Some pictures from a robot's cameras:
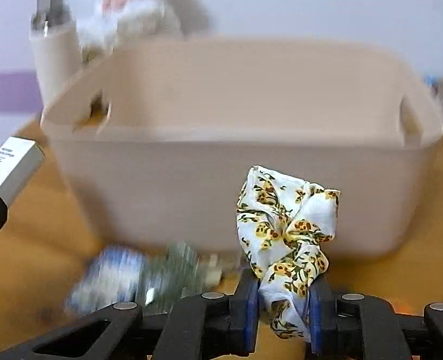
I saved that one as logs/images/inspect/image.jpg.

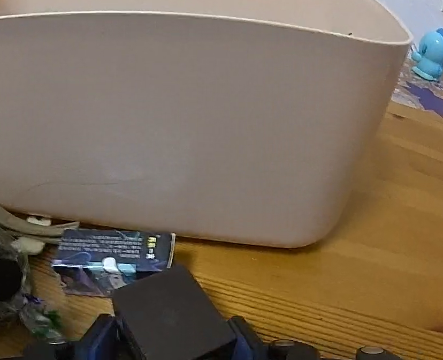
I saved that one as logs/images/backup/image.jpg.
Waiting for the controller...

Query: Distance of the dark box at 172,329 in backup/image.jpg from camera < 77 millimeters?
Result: no
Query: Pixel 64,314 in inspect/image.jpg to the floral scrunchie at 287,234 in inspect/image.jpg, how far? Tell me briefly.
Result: ~225 millimeters
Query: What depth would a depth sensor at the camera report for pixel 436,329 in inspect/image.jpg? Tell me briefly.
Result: About 73 millimeters from the camera.
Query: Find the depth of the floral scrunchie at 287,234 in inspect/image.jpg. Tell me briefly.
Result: I'd estimate 139 millimeters.
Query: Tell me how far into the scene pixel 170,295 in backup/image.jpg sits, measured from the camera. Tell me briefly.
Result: I'd estimate 129 millimeters.
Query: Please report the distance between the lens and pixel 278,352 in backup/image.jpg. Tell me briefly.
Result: Looks like 99 millimeters.
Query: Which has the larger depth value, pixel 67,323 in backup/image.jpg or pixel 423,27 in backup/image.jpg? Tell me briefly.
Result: Pixel 423,27 in backup/image.jpg is farther.
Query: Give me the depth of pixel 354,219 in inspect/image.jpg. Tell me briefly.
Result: Roughly 272 millimeters.
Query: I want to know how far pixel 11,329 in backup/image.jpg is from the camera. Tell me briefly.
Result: Estimated at 152 millimeters.
